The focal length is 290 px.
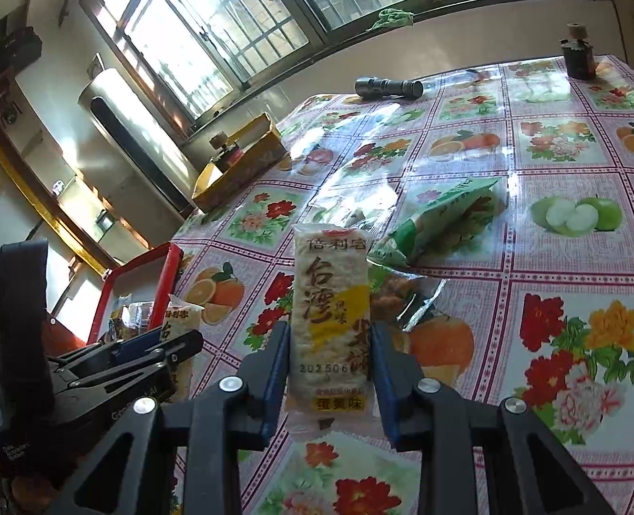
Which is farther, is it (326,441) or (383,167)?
(383,167)

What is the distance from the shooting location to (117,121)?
4.754 ft

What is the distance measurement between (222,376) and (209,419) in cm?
21.9

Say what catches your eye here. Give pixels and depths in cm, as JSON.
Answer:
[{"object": "red tray", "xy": [166, 277], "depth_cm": 34.6}]

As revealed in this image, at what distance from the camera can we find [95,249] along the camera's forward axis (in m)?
1.64

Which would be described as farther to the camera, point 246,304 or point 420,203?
point 246,304

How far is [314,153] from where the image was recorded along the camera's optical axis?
17.22 inches

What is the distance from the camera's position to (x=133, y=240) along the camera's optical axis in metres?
1.87

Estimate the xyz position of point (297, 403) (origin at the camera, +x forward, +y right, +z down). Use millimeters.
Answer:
(102, -8, 56)

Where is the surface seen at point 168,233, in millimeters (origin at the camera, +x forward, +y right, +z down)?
(2119, -1179, -188)

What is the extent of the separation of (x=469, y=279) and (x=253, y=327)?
0.20 metres

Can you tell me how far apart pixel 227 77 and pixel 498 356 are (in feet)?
6.14

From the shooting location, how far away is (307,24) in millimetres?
1096

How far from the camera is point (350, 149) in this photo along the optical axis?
1.385ft

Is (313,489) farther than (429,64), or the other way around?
(429,64)

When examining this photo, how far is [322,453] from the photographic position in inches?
6.39

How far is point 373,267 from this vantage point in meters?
0.22

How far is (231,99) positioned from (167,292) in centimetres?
170.9
